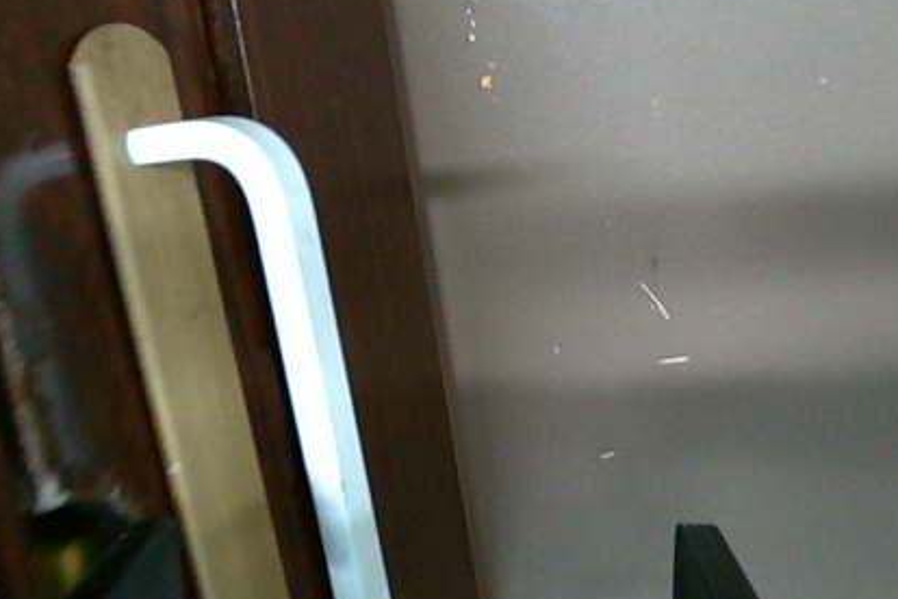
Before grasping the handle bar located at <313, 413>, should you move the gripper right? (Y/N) N
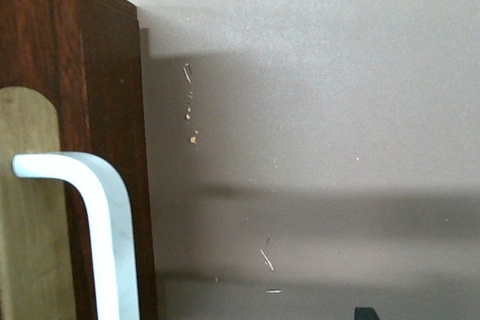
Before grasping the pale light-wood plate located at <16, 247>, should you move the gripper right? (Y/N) N
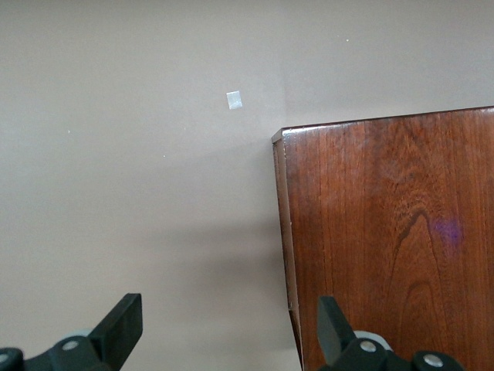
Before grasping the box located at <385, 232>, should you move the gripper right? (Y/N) Y
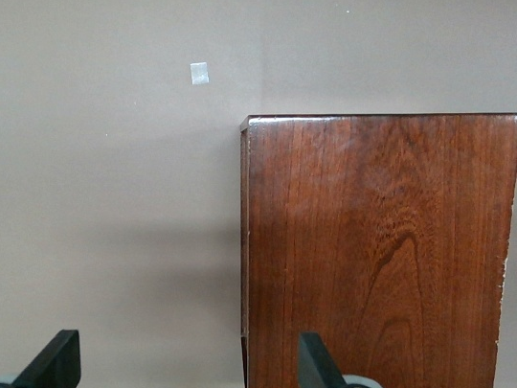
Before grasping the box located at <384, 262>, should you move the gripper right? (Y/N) Y
